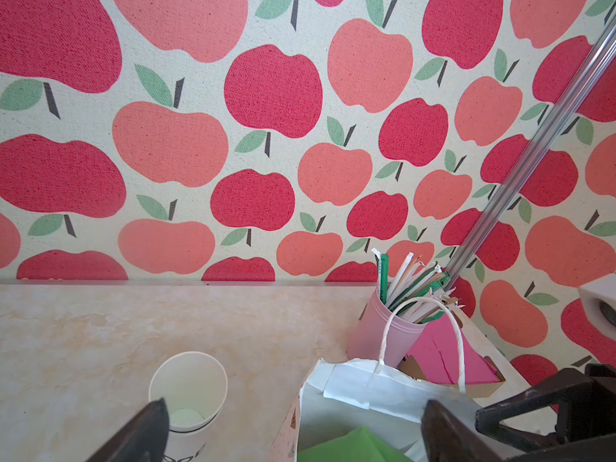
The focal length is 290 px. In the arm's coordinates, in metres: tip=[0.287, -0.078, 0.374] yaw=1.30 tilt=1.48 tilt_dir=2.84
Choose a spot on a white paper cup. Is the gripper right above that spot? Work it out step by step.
White paper cup: pixel (188, 394)
Where the gripper would land: below the image
Gap right in the image ≈ -0.065 m
Gap up in the image ≈ 0.185 m
Image right, in the arm's axes = (cos(yaw), sin(yaw)) = (cos(1.30), sin(1.30)) = (0.267, 0.964)
Image up, in the arm's axes = (-sin(yaw), cos(yaw)) = (-0.964, 0.267)
Move = gap right · image right + gap up · image up = -0.065 · (0.267, 0.964) + 0.185 · (-0.964, 0.267) = (-0.196, -0.013) m
New position = tip + move = (0.287, -0.078) + (-0.196, -0.013) = (0.091, -0.091) m
Distance to move = √((-0.196)² + (-0.013)²) = 0.196 m
Lined up (within 0.02 m)? 0.196 ≥ 0.02, so no
